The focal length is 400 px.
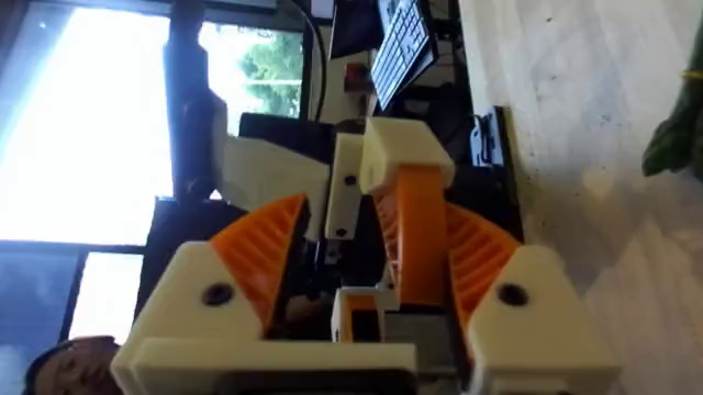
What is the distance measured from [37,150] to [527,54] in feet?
9.86

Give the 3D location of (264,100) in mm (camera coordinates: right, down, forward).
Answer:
(-695, -693, 3028)

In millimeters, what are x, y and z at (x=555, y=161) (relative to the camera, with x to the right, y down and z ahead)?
(174, -27, 353)

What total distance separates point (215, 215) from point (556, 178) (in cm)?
182.0

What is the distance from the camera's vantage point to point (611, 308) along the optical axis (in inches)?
10.84

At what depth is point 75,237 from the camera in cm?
236.1

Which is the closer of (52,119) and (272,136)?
(272,136)

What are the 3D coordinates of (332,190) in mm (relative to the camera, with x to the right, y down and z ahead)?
(-16, -1, 261)

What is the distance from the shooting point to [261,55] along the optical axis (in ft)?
10.18

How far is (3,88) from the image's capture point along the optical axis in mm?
2598

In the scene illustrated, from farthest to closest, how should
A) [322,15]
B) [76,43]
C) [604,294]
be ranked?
[76,43] → [322,15] → [604,294]

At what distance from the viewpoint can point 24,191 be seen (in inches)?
94.68

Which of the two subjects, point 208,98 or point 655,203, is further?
point 208,98

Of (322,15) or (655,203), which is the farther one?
(322,15)

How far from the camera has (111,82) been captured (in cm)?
274.1

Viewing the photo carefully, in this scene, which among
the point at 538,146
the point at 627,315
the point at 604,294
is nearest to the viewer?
the point at 627,315

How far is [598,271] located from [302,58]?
310.2cm

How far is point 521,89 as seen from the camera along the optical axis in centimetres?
41.8

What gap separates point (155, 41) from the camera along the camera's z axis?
9.505 ft

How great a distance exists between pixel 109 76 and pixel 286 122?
301.8 cm

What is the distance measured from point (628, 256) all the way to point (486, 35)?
352mm

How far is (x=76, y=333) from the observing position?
218.2 cm

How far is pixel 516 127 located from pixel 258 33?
3098 mm
